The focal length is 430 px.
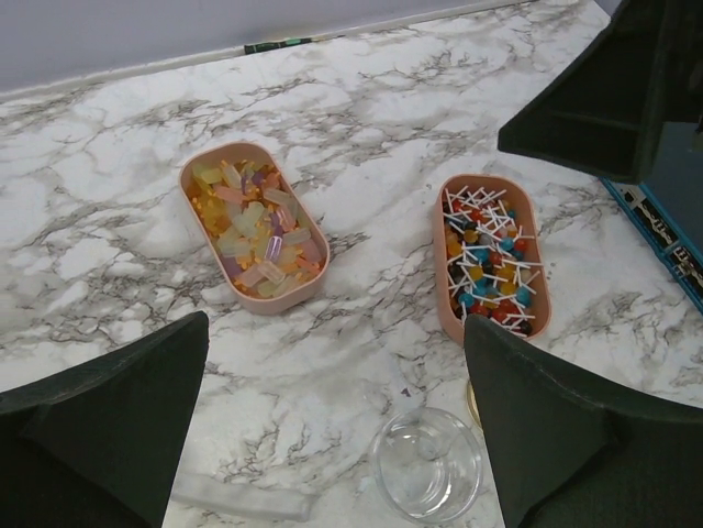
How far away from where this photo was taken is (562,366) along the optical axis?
9.6cm

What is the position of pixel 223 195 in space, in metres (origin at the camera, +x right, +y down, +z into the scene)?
(-0.138, -0.078, 0.451)

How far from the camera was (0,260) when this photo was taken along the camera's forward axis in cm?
42.8

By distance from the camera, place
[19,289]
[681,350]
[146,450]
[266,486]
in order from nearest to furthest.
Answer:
1. [146,450]
2. [266,486]
3. [19,289]
4. [681,350]

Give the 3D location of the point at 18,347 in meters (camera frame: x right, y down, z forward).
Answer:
(-0.310, 0.071, 0.391)

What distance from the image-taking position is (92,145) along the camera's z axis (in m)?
0.50

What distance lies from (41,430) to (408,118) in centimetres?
55.8

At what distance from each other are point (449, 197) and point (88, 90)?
471mm

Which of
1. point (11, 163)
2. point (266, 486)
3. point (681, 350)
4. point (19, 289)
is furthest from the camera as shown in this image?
point (11, 163)

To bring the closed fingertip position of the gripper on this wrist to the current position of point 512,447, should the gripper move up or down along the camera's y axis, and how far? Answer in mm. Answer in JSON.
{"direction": "down", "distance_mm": 25}

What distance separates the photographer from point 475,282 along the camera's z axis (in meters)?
0.43

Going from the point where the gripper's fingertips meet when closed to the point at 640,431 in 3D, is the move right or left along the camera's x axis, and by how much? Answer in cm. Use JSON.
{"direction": "right", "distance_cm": 4.6}

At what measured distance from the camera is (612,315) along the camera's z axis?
18.15 inches

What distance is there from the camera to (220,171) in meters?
0.47

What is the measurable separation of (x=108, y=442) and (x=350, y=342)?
1.111 ft

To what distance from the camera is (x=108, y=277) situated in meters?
0.43

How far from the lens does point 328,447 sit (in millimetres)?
377

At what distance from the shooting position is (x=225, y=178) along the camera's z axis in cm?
46.2

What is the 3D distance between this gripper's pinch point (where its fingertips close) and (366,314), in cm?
28.9

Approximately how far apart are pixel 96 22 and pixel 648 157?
0.61 metres

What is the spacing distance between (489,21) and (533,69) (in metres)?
0.12

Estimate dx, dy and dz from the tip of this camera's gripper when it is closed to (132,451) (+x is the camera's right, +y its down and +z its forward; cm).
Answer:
(-4.4, 2.3, -5.1)

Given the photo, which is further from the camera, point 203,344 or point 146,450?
point 203,344

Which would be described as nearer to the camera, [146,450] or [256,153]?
[146,450]

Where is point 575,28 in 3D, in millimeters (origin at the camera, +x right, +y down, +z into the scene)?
(358, -393, 693)

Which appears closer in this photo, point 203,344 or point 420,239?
point 203,344

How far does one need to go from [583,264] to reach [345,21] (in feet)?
1.58
